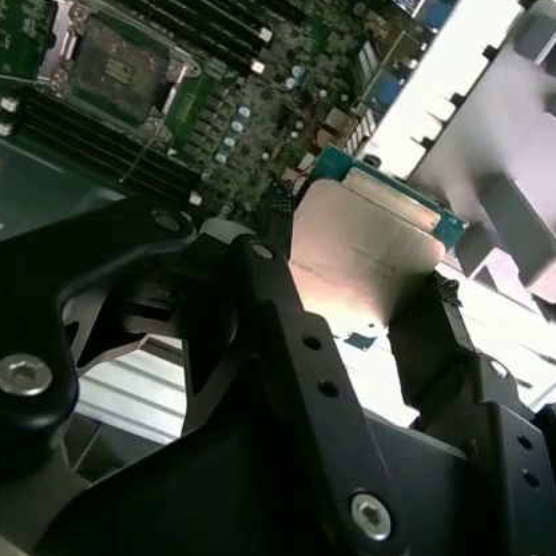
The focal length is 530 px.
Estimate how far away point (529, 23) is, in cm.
37.4
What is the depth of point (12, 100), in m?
0.379
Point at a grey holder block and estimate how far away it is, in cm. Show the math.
Pixel: (551, 273)
Opposite edges: (508, 253), (544, 224)
Size in the image = √((544 - 508)² + (253 - 224)²) = 46 px
True size ≈ 3.1 cm
Distance = focal length · true size / size in the image = 530 · 3.1 / 46 = 35.7 cm
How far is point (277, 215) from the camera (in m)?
0.132
